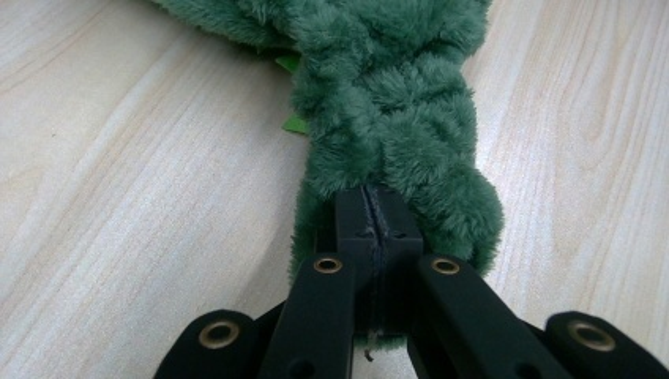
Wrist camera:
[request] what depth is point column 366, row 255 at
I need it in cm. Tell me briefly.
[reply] Estimated at 7 cm.
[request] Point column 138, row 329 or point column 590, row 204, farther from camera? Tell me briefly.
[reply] It would be point column 590, row 204.
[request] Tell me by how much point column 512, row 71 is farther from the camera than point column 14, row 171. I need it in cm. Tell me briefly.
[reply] Roughly 3 cm farther from the camera.
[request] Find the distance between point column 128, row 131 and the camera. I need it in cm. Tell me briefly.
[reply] Around 11 cm.
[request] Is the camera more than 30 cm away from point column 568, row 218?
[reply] Nope.
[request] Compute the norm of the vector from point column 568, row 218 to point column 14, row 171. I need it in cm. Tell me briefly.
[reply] Around 19 cm.
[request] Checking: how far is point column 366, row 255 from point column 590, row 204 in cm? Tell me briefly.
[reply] Best guess: 11 cm.
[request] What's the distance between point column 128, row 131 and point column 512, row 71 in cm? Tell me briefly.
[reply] It's about 15 cm.
